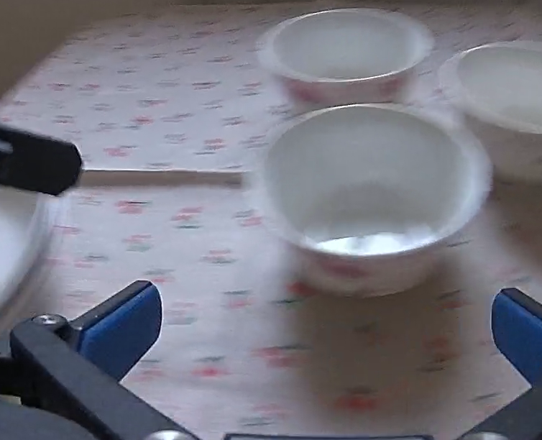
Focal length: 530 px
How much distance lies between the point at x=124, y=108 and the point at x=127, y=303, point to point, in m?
Straight line: 0.339 m.
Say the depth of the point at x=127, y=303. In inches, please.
Close to 4.5 in.
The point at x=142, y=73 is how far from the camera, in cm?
It's roughly 46.2 cm from the lens.
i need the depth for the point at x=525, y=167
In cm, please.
27.5 cm from the camera.
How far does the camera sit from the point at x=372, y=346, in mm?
It's roughly 236 mm from the lens.
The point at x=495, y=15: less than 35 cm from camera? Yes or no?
No
